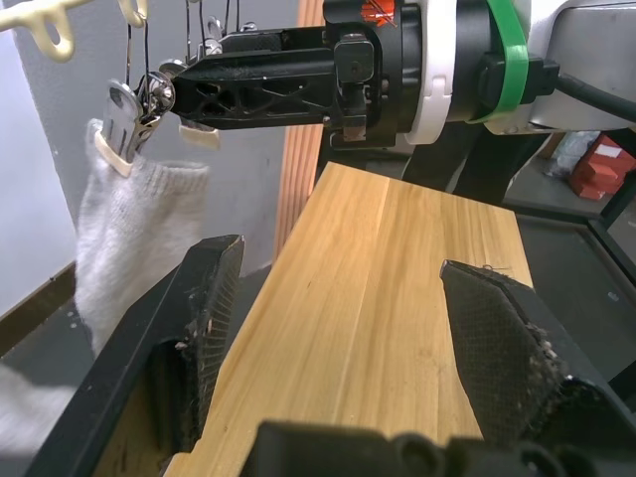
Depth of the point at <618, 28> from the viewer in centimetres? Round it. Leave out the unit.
13
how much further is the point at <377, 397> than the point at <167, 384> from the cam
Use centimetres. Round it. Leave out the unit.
25
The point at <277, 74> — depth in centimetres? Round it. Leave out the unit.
13
